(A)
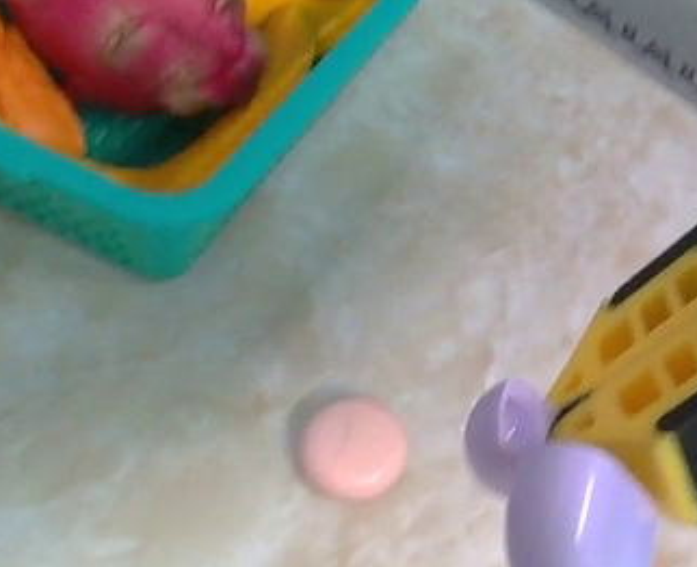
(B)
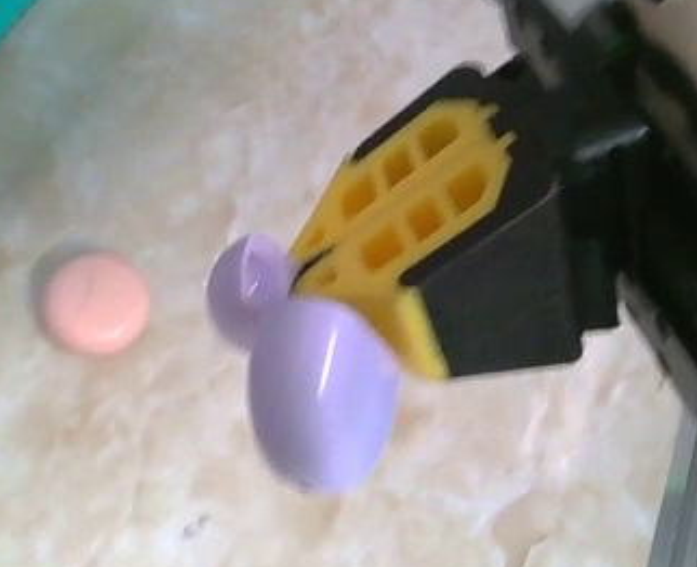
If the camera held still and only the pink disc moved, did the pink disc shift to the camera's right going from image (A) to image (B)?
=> No.
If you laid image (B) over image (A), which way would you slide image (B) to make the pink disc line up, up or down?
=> Down.
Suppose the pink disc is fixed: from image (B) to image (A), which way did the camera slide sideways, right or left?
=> Left.
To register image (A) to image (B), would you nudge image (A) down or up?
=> Up.
